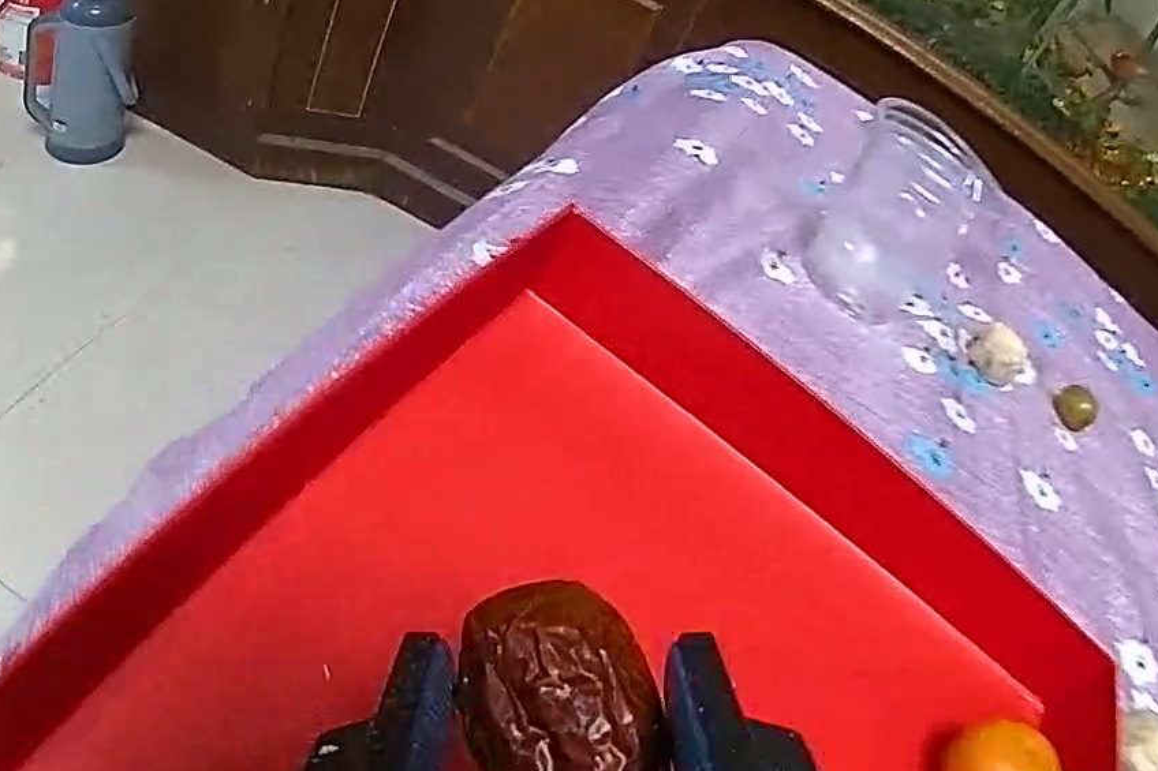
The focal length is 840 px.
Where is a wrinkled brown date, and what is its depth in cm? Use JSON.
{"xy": [564, 726], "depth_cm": 10.8}
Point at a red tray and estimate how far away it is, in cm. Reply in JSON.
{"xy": [619, 474], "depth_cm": 22.5}
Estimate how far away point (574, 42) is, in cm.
126.6
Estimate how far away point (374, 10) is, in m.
1.285
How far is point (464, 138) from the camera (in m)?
1.445
